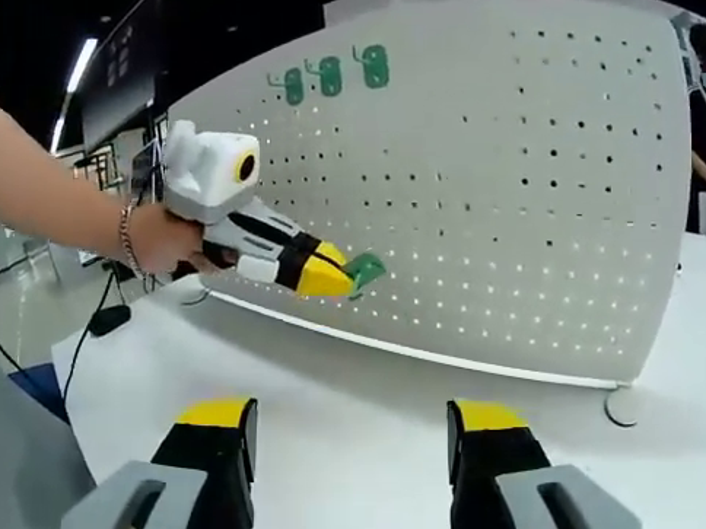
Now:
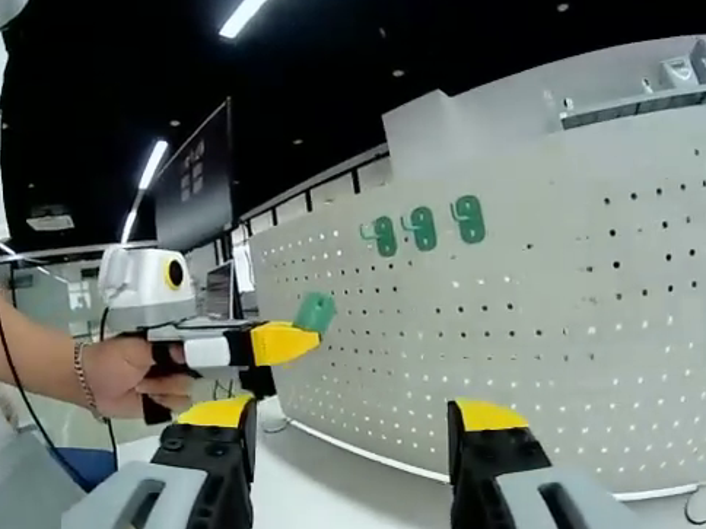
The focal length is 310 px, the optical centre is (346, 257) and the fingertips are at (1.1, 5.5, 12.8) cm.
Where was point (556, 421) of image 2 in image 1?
[484, 302]
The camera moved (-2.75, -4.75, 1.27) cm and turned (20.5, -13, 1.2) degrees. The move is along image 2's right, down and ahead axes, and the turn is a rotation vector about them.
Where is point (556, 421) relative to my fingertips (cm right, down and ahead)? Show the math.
Same point in image 1: (484, 302)
Lens distortion: too large to triangulate
Depth ≈ 21.4 cm
Right of the camera ≈ 20.0 cm
Down from the camera ≈ 15.7 cm
From the fingertips = (right, down, depth) − fingertips = (20.0, 15.7, 21.4) − (1.1, 5.5, 12.8) = (18.9, 10.2, 8.6) cm
Would the fingertips close on that exact spot? no
